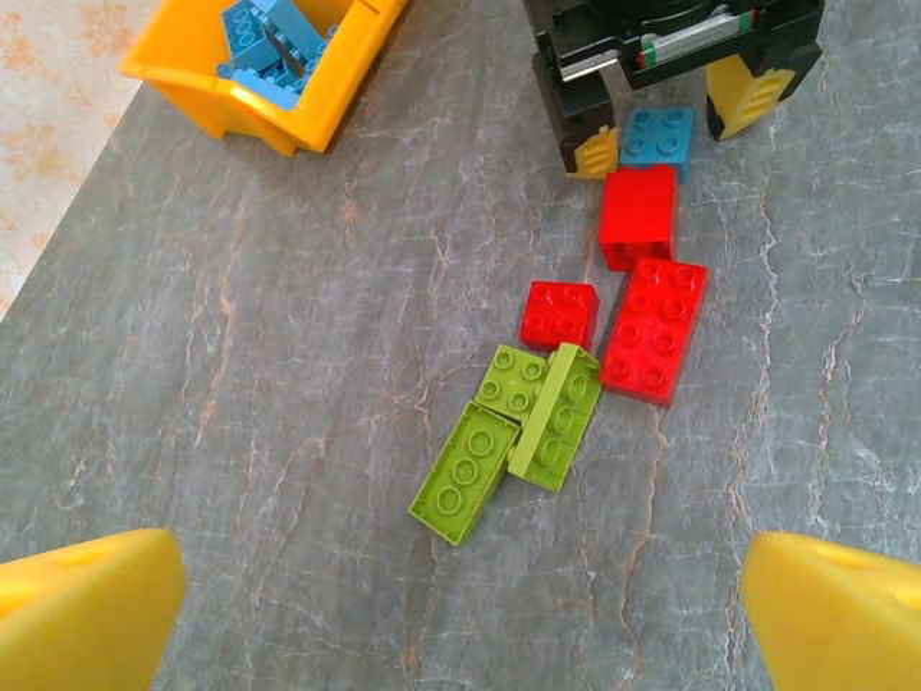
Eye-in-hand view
**Question:** How far away does the red brick sit from the point where this was shot? (Unit: cm) Round it.
**Answer:** 26 cm

**Question:** Along whichever side is longest, how long is one of the lime green bricks? (Unit: cm) Round it.
**Answer:** 6 cm

